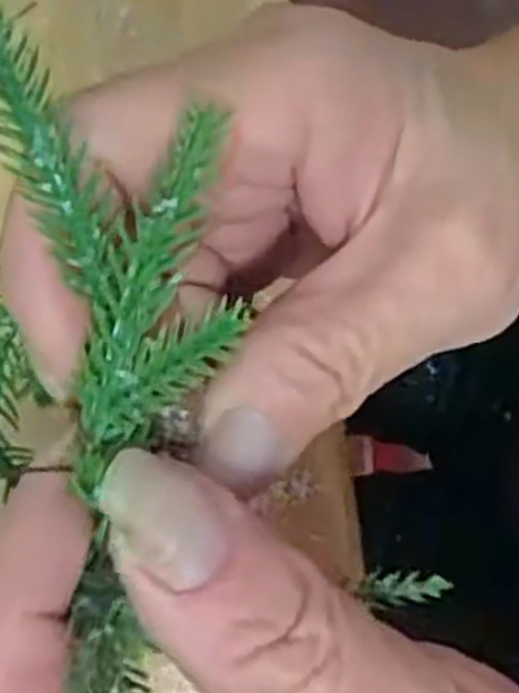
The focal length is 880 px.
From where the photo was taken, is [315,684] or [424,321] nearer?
[315,684]

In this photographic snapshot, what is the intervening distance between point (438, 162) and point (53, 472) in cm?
7.8

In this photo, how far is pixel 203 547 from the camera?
4.94 inches

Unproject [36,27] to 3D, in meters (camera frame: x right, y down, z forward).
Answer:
(-0.068, -0.097, 0.255)

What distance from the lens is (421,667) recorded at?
13.1 cm

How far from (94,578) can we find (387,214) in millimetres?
73

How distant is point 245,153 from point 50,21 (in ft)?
0.487

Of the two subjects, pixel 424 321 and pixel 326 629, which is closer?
pixel 326 629

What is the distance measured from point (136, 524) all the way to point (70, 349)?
0.104ft

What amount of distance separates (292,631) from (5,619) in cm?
3.7

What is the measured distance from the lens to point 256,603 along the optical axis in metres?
0.125

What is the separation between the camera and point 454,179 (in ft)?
0.481

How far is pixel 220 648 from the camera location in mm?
122

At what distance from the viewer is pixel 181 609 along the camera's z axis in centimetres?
12.3

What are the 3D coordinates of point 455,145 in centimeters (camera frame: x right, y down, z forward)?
(3.3, -3.4, 14.8)

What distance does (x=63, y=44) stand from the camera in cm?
25.3

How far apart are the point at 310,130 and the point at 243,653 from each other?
7.5 centimetres

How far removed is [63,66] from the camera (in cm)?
25.3

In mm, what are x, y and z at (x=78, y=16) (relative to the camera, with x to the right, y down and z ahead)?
(-56, -101, 255)

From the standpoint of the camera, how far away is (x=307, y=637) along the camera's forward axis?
0.125m
